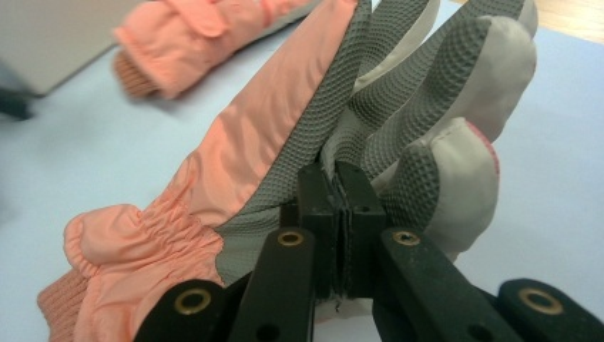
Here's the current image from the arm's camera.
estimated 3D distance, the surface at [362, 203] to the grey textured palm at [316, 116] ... 4 cm.
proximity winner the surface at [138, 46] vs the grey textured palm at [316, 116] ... The grey textured palm at [316, 116].
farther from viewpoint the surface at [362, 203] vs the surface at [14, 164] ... The surface at [14, 164].
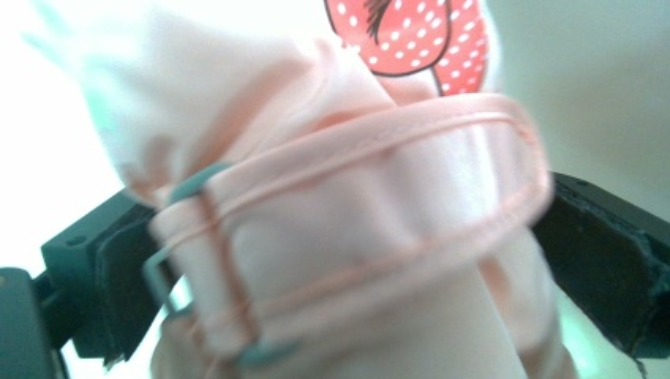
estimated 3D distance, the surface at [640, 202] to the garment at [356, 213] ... 16 cm.
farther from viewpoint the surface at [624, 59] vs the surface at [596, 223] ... The surface at [624, 59].
